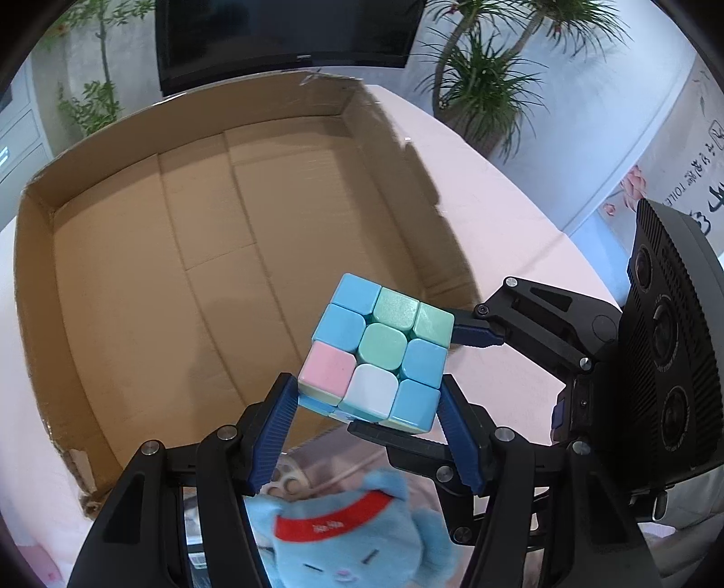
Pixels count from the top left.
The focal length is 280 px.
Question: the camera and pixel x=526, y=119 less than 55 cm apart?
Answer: No

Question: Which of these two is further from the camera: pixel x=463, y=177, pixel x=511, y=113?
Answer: Pixel x=511, y=113

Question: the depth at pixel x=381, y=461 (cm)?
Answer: 25.9 cm

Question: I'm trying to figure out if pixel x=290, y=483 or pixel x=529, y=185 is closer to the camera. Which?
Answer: Pixel x=290, y=483

